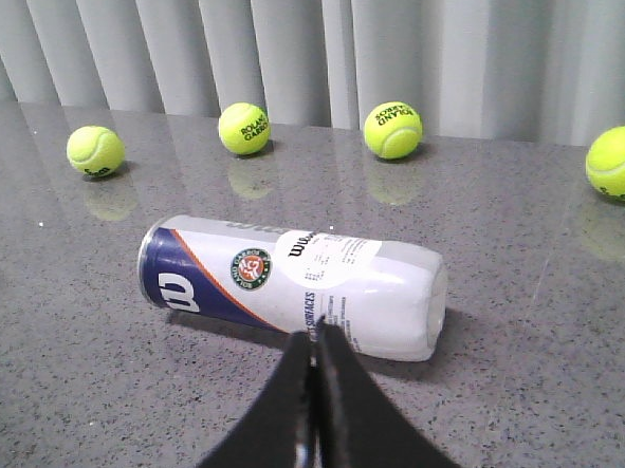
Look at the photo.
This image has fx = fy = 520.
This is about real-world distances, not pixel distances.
### Distance between the spot at (404, 173) and the spot at (583, 207) please
Use a full sentence.
The estimated distance from the spot at (583, 207) to the spot at (404, 173) is 0.185 meters.

### how much further is the spot at (583, 207) than the spot at (474, 347) from the cam
Use a full sentence.
Compared with the spot at (474, 347), the spot at (583, 207) is farther from the lens by 0.135 meters.

### What's the camera's distance to the spot at (404, 173)? Use a full sentence.
From where the picture was taken, the spot at (404, 173) is about 0.589 meters away.

### The spot at (50, 71) and the spot at (614, 403): which is further from the camera? Use a full sentence.
Between the spot at (50, 71) and the spot at (614, 403), the more distant from the lens is the spot at (50, 71).

### From the spot at (474, 347), how far is the spot at (400, 91)? Use a full sentence.
As the crow flies, the spot at (474, 347) to the spot at (400, 91) is 0.441 meters.

### Is the spot at (433, 377) out past 0.65 meters from the camera?
No.

